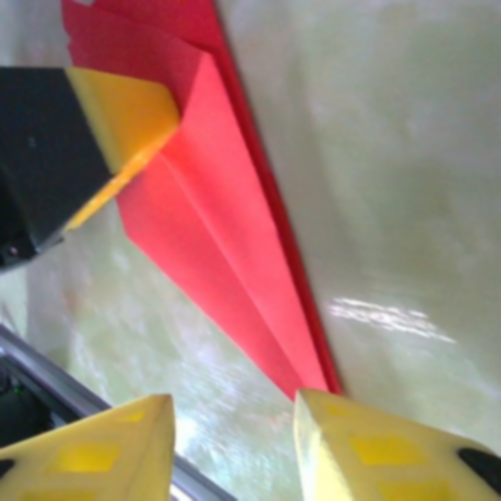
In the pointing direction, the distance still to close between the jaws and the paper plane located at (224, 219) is 7.1 centimetres.
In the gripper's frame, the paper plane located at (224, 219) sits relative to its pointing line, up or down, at 2.0 centimetres up.
